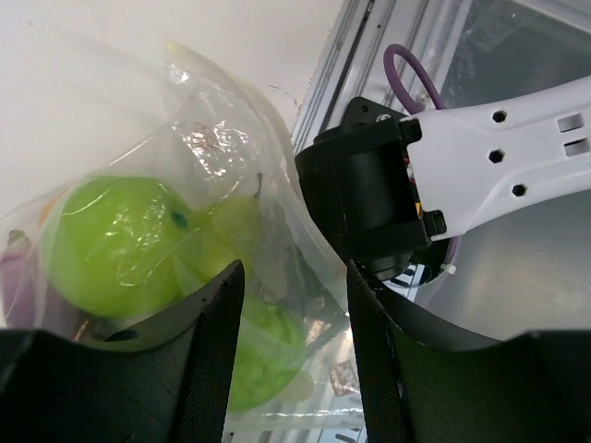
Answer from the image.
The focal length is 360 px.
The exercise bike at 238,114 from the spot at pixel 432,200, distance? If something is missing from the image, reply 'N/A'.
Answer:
N/A
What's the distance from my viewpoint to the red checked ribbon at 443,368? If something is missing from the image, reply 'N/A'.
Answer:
N/A
